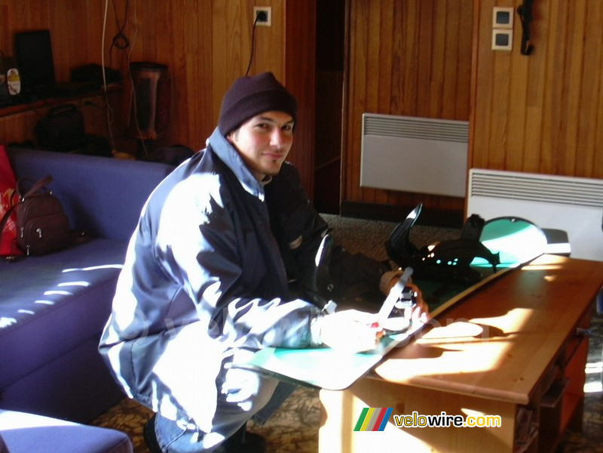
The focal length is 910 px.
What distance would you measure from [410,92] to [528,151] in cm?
109

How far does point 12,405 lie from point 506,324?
1.43 m

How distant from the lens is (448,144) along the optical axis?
15.9ft

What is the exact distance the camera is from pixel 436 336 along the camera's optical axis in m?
2.10

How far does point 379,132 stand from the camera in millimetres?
4969

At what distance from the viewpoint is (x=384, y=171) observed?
502 centimetres

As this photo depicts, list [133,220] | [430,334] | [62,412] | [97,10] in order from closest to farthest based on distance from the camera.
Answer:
[430,334], [62,412], [133,220], [97,10]

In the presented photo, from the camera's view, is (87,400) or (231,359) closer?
(231,359)

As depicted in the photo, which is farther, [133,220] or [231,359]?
[133,220]

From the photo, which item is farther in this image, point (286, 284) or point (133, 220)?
point (133, 220)

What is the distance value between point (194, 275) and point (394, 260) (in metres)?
0.73

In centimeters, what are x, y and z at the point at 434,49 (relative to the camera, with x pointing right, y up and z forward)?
(70, 93, 479)

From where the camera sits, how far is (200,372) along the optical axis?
224 centimetres

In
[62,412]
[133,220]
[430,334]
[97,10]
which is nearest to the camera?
[430,334]

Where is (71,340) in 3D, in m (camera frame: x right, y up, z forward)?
(-0.71, -0.35, 2.84)

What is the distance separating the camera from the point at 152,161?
12.6 ft

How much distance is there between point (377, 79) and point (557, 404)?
272 cm

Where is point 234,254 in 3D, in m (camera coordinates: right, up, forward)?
(-0.16, -0.07, 2.21)

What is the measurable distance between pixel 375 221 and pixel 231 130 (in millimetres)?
2839

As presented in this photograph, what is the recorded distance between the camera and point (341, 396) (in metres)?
2.16

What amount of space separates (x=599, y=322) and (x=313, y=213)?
166 cm

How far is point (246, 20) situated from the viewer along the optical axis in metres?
4.47

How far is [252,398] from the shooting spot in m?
2.24
